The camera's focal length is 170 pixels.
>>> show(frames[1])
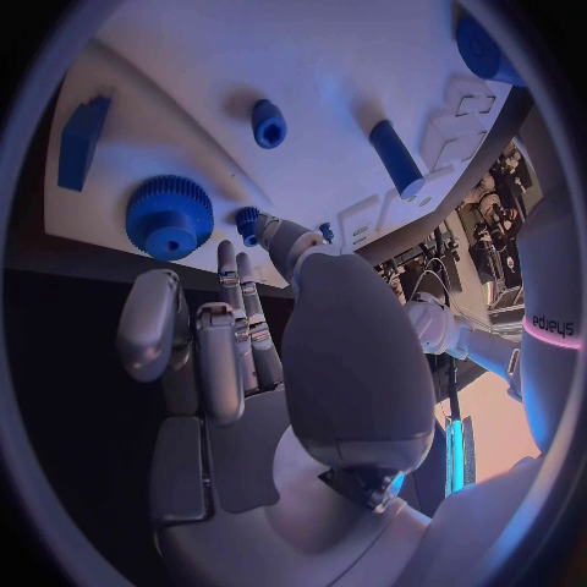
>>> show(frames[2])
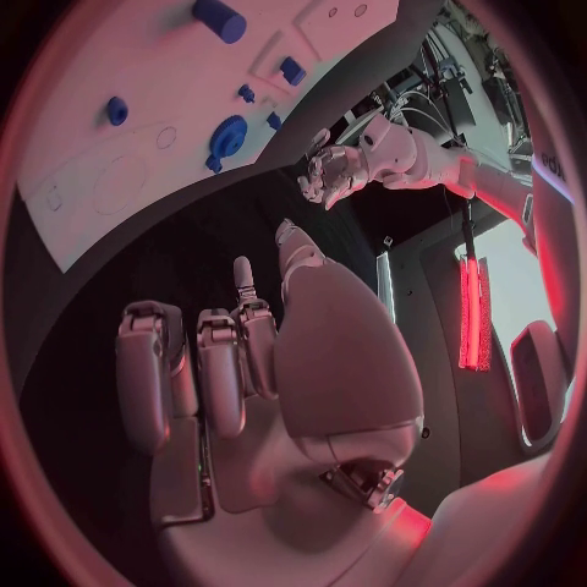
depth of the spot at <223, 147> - 19.2 cm.
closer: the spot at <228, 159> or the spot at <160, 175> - The spot at <160, 175>.
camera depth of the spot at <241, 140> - 20.3 cm.
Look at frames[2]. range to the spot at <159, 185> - 16.0 cm.
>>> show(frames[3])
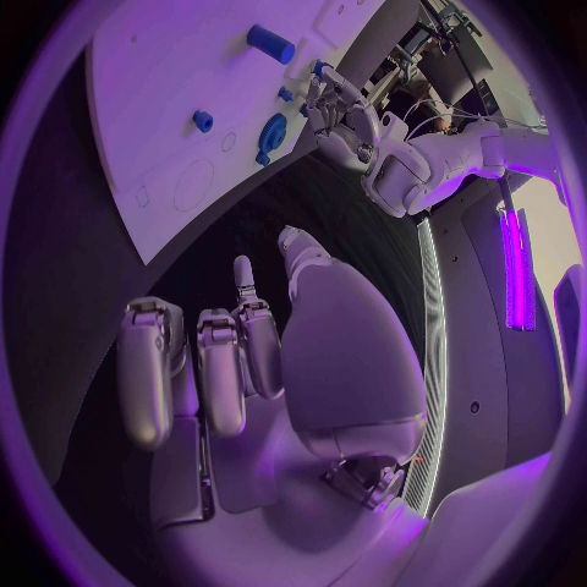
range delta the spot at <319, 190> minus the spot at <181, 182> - 86.7 cm.
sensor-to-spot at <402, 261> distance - 145.6 cm.
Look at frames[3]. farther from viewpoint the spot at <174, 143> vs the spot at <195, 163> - The spot at <195, 163>.
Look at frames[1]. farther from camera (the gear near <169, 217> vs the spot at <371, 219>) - The spot at <371, 219>.
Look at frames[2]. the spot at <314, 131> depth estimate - 46.8 cm.
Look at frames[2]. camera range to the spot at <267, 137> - 29.2 cm.
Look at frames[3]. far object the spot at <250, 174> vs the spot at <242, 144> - The spot at <250, 174>.
